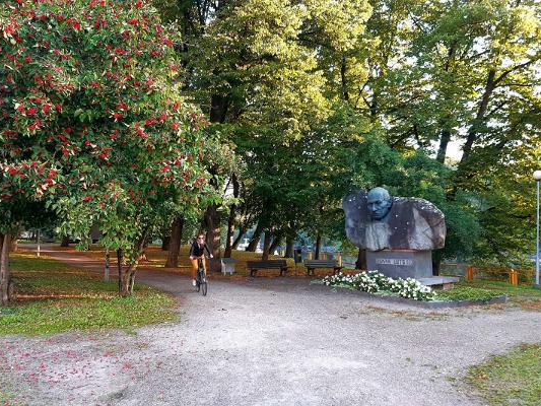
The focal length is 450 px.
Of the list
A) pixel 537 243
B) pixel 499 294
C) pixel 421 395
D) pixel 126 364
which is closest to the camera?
pixel 421 395

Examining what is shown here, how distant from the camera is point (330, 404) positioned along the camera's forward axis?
185 inches

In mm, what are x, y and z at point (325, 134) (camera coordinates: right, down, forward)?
(2073, -2588, 17046)

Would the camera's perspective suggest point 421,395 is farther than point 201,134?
No

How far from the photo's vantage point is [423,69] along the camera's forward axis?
1868 cm

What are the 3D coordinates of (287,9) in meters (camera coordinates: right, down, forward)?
(0.60, -6.65, 15.53)

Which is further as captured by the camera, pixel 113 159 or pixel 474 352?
pixel 113 159

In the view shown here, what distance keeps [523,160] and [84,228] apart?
18.1 metres

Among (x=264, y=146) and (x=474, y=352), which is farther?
(x=264, y=146)

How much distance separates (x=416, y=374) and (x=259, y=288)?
919 centimetres

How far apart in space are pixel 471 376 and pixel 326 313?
4570 millimetres

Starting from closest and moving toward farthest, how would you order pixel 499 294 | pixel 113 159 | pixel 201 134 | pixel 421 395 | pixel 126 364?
pixel 421 395 → pixel 126 364 → pixel 113 159 → pixel 201 134 → pixel 499 294

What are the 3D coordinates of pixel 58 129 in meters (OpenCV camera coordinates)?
(-4.03, -1.40, 8.61)

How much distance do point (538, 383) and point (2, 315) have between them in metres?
9.38

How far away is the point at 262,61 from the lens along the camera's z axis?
1669 centimetres

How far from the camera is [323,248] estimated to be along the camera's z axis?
2321 inches

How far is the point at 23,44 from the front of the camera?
26.7ft

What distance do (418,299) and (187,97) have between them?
8615mm

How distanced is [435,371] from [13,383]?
518 centimetres

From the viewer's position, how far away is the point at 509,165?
19216 millimetres

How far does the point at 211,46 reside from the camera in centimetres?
1556

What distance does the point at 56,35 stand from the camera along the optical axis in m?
8.56

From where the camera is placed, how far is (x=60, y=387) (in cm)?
516
